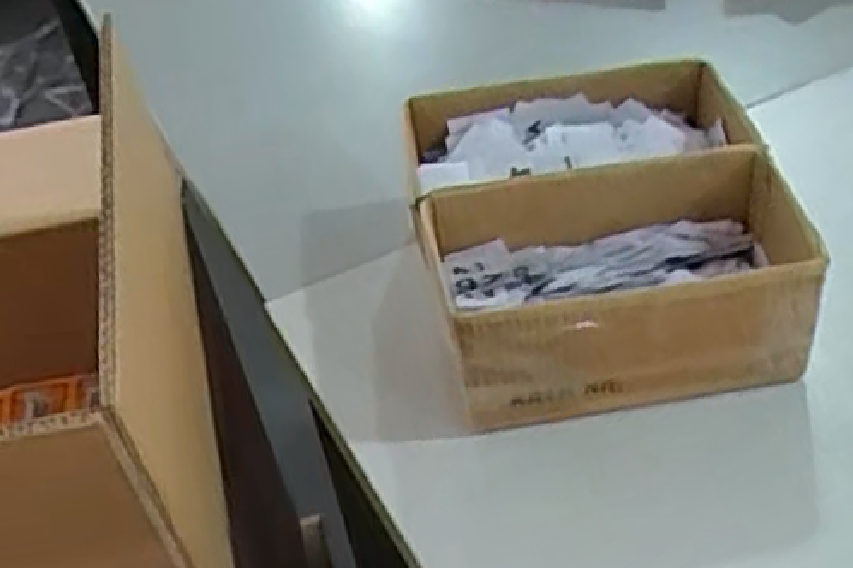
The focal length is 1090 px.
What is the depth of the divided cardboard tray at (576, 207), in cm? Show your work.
Edge pixels: (426, 268), (801, 207)
Real size ≈ 19.1 cm
Size in pixels = √((801 - 426)² + (268 - 207)²) = 380 px
Distance from the camera = focal length × real size / size in pixels = 1090 × 19.1 / 380 = 54.8 cm
